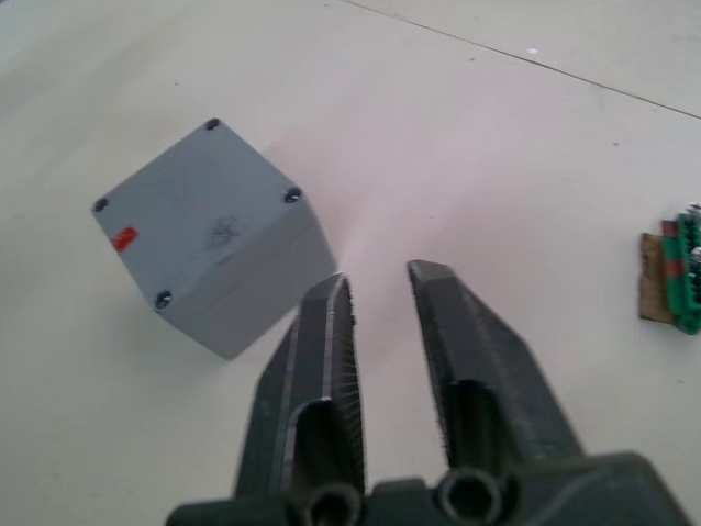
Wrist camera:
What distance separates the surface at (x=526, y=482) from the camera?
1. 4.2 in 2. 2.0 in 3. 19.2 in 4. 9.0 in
2
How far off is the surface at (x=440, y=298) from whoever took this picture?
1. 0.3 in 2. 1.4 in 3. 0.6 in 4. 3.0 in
4
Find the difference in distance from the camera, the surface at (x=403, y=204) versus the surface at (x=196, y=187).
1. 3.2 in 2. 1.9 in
2
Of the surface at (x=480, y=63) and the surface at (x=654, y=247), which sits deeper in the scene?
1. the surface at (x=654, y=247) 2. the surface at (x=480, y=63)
2
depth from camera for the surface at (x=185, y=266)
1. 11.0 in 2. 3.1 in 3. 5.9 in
3
